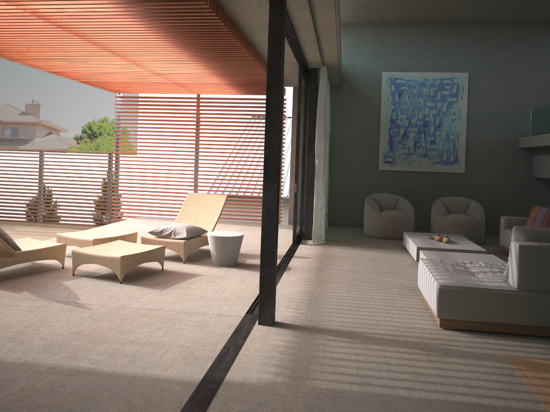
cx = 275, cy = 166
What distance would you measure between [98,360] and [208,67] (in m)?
5.18

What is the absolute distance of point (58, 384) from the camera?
2.75 m

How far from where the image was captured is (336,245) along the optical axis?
25.1 ft

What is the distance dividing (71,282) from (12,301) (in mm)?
740

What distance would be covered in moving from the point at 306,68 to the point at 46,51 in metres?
3.97

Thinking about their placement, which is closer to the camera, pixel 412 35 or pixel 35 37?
pixel 35 37

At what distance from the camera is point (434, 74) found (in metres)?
9.76

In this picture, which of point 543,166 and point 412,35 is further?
point 412,35

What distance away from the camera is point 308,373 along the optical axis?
9.78 ft

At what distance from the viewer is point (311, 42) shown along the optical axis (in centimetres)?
638

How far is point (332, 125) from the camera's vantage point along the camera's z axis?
1010 cm

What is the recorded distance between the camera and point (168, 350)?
10.9 ft

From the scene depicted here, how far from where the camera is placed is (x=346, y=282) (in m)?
5.29

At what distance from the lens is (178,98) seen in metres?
10.7

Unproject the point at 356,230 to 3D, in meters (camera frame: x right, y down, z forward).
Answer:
(1.65, 1.30, 9.57)

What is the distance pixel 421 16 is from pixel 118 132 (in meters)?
7.00

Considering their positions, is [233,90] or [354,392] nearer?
[354,392]

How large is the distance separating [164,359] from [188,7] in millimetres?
3163

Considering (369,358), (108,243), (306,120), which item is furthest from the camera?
(306,120)

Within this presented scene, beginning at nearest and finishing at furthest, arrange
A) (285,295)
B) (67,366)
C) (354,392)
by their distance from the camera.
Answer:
(354,392)
(67,366)
(285,295)

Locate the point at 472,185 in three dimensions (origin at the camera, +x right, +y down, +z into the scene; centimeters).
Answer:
(403, 39, 969)

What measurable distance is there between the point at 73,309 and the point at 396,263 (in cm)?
414

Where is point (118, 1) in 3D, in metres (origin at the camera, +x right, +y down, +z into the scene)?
(-1.46, -1.54, 4.46)
